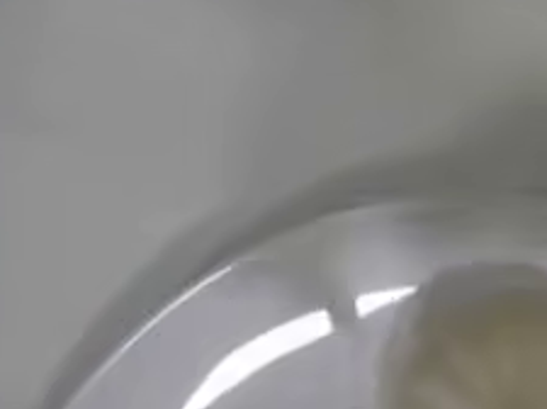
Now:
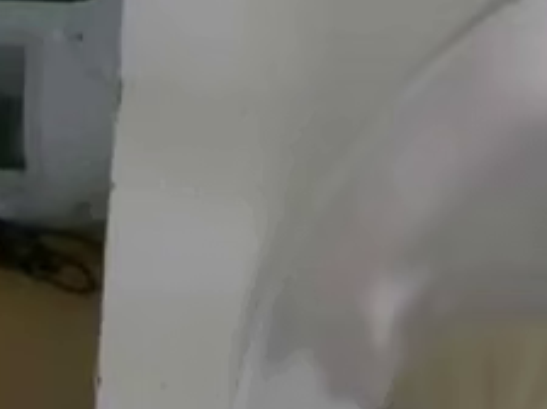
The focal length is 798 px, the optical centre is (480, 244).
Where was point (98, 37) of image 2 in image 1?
out of view
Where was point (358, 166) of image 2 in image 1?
out of view
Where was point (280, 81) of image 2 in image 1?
[37, 316]
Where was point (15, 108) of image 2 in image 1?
out of view
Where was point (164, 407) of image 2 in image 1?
out of view
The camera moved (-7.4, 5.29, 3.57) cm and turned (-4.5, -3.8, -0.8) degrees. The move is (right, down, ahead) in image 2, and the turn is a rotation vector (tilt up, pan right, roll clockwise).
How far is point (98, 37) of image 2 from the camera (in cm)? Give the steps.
Same point in image 1: out of view, so can't triangulate
Depth by eye ≈ 75.5 cm
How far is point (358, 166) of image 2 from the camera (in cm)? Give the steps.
Same point in image 1: out of view, so can't triangulate
Depth by eye ≈ 22.4 cm
